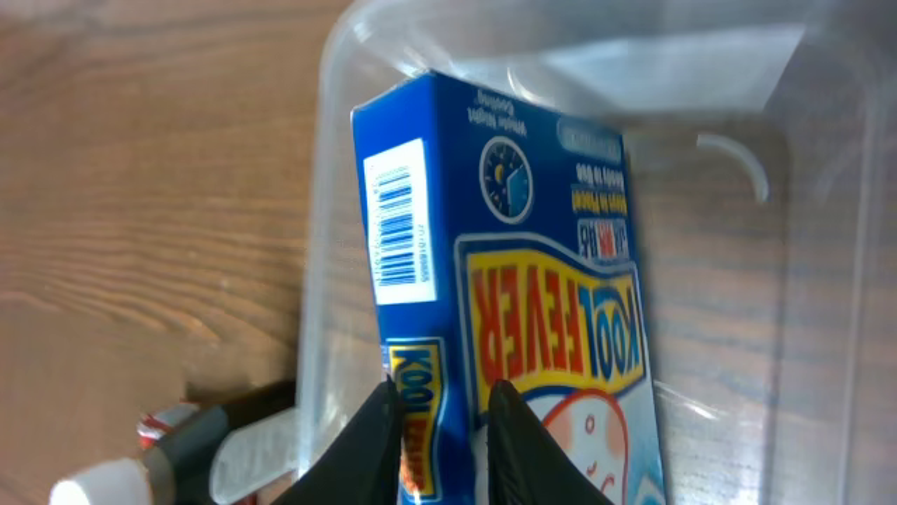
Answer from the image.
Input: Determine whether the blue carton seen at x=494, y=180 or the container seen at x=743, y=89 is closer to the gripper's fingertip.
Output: The nearer one: the blue carton.
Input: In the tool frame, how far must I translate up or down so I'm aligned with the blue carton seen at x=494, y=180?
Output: It's 0.043 m up in the gripper's frame.
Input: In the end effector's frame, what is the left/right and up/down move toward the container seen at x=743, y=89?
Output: Move 0.107 m right and 0.057 m up.
